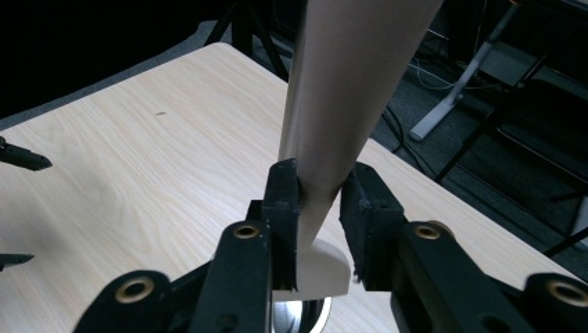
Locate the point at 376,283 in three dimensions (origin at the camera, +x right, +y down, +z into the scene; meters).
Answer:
(0.022, 0.032, 0.081)

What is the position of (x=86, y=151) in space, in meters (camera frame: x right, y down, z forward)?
(-0.293, -0.020, 0.424)

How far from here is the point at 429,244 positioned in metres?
0.067

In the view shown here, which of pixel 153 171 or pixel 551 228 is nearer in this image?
pixel 153 171

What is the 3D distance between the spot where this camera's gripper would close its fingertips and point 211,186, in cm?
32.5

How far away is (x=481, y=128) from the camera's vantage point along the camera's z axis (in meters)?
0.914

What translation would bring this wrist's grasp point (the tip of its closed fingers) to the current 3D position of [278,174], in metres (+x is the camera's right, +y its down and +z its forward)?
(-0.014, -0.004, -0.018)

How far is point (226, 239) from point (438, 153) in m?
1.315

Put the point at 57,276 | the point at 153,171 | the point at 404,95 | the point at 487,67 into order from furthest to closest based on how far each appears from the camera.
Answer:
1. the point at 404,95
2. the point at 487,67
3. the point at 153,171
4. the point at 57,276

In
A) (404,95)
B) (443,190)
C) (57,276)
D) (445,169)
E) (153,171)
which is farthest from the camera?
(404,95)

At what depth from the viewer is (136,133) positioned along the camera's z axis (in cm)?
45.4

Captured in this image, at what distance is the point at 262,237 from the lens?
69mm

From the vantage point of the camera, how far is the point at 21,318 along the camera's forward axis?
0.298 metres

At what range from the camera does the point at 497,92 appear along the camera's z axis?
141.0 cm

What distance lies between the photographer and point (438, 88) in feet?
4.771

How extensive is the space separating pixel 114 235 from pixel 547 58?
0.951 metres

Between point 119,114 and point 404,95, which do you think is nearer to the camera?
point 119,114

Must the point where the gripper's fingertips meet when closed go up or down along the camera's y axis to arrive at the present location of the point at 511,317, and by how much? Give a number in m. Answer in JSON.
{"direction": "down", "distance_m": 0.018}

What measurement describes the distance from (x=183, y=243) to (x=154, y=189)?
9.0 centimetres

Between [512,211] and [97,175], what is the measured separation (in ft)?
4.216

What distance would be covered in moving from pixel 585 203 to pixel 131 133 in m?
1.476

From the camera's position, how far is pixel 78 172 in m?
0.403

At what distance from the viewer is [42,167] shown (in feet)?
1.005

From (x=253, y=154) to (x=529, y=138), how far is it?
795mm

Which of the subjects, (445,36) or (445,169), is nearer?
(445,169)

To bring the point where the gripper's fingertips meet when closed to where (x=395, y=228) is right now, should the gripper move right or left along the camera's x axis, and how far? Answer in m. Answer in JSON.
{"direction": "right", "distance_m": 0.017}

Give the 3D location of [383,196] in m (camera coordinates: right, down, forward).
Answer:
(0.024, 0.008, 0.080)
